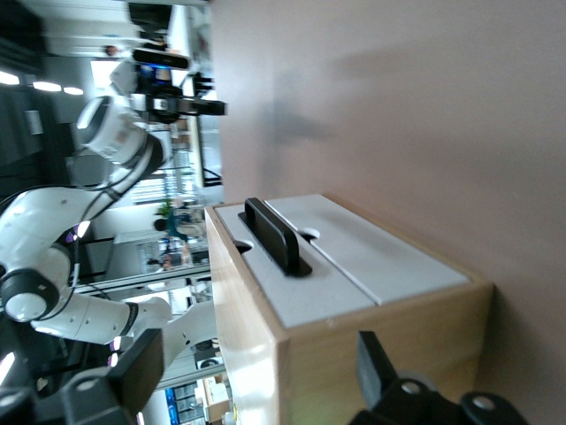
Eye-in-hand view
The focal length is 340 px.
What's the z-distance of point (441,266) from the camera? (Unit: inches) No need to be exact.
about 13 inches
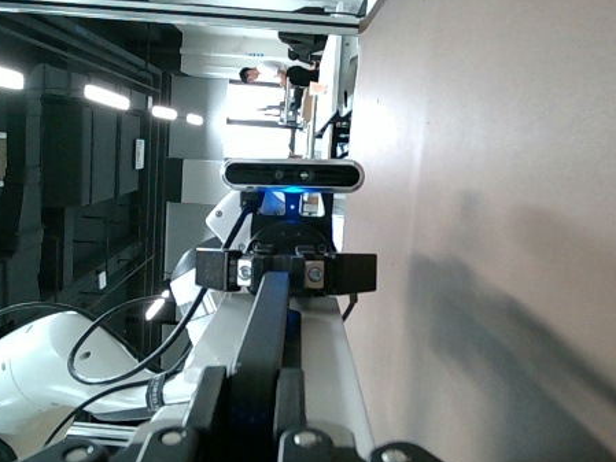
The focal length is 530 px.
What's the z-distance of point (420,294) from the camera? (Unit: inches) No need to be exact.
about 24 inches
